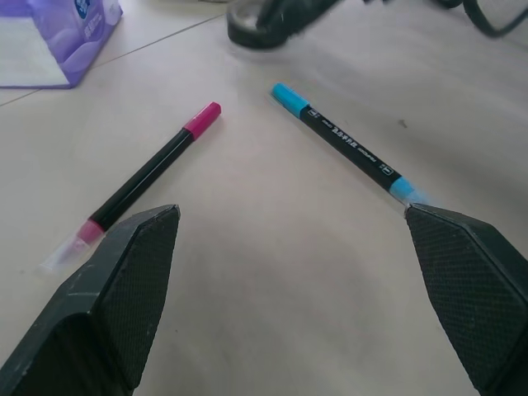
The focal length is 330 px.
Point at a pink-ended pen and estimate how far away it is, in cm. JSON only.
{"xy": [70, 252], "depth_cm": 16.7}
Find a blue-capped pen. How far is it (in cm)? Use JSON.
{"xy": [380, 172], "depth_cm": 19.3}
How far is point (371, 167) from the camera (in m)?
0.196
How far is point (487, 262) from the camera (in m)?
0.065
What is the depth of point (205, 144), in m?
0.216
